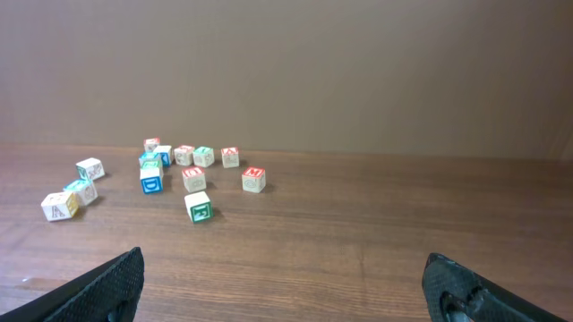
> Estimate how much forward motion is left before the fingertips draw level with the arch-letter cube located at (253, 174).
0.356 meters
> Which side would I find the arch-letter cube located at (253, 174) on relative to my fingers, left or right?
left
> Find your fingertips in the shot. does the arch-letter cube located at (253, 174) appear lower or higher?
higher
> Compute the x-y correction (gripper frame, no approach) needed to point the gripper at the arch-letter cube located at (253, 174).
0.052 meters to the left, then 0.151 meters down
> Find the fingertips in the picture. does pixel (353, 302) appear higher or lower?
lower
